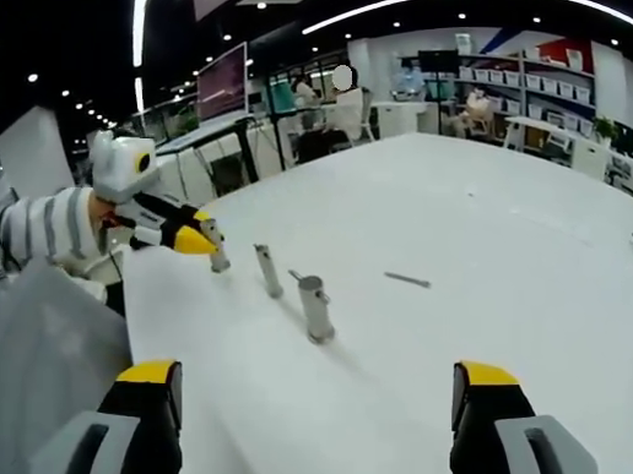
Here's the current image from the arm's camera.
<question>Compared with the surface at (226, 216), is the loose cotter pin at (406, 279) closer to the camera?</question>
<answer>yes</answer>
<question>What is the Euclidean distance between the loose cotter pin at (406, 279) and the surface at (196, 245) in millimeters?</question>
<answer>About 234 millimeters.</answer>
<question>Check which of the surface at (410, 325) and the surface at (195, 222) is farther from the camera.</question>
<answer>The surface at (195, 222) is farther.</answer>
